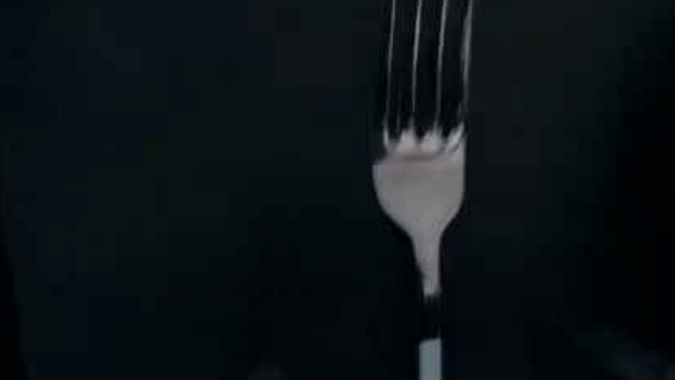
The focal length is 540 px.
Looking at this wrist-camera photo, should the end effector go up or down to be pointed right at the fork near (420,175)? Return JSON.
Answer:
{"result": "up"}
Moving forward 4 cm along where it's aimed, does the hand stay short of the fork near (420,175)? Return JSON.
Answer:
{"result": false}
